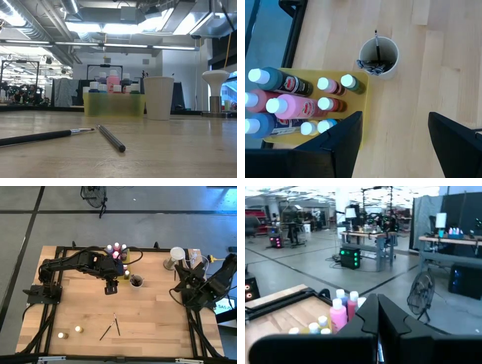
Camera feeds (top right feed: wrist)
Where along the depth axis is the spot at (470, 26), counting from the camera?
39.5 cm
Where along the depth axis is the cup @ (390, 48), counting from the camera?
34.3 cm
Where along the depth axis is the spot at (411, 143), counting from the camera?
38.2 cm
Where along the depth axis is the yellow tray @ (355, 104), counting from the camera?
43.6 cm
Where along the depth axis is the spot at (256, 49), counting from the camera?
167.0 cm
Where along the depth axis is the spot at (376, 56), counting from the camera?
37.5 cm
